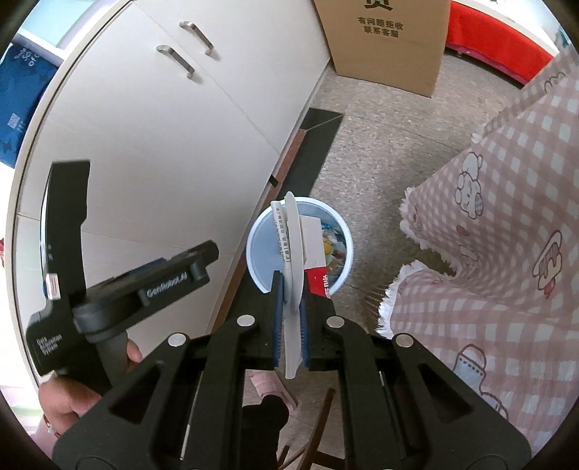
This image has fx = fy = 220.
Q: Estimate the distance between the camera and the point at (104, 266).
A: about 321 mm
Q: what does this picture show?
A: it shows a looking-down view of a black gripper with a thin white strip in its jaws, in a room with white cabinets, a cardboard box and checked cartoon-print fabric.
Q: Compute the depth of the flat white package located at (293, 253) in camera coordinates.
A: about 116 mm
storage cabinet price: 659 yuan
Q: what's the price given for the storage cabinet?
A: 659 yuan
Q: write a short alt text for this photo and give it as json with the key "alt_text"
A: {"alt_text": "a black gripper holding a thin white strip above a round white basin on the floor, between white cabinet doors and pink checked fabric"}
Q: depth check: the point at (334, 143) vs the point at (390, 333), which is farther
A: the point at (334, 143)
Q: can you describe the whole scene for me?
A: a black hand-held gripper is holding a thin, crinkly white strip over a round white basin with a few items in it on a grey floor. white cabinet doors are on the left, and a checked fabric with cartoon animals hangs on the right. a cardboard box and something bright red sit at the back.
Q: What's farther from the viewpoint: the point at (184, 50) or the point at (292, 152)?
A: the point at (292, 152)
